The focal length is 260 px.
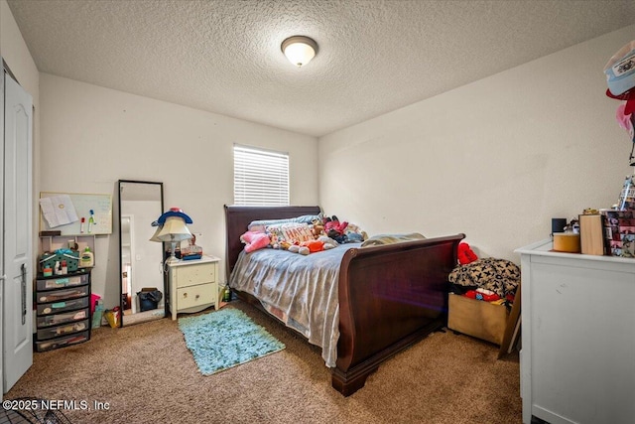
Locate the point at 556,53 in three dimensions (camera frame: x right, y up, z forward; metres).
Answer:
(2.08, 1.38, 2.29)

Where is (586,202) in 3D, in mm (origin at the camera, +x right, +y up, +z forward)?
(2199, 81, 2143)

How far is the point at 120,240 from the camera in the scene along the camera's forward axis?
2898 millimetres

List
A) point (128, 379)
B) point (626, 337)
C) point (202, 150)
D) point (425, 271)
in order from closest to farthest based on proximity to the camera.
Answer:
point (626, 337) → point (128, 379) → point (425, 271) → point (202, 150)

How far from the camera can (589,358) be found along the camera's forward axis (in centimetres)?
121

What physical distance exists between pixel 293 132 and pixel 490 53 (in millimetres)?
2932

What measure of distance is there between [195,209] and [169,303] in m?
1.18

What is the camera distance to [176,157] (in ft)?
10.9

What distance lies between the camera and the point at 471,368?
1.95 m

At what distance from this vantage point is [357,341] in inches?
69.0

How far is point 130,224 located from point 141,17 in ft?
6.77

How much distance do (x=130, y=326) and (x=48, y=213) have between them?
1350 mm

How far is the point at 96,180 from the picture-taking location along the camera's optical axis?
9.27 feet

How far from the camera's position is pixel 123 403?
1.60m

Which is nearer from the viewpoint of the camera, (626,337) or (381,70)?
(626,337)

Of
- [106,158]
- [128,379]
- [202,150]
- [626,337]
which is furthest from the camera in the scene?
[202,150]

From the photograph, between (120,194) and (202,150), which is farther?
(202,150)

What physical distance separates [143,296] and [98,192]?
1231 mm

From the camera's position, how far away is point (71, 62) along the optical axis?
7.84ft

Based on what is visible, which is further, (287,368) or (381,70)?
(381,70)

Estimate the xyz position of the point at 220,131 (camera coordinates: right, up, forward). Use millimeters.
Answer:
(-1363, 1132, 3697)

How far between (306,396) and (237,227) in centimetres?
245

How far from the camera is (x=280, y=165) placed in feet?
14.3
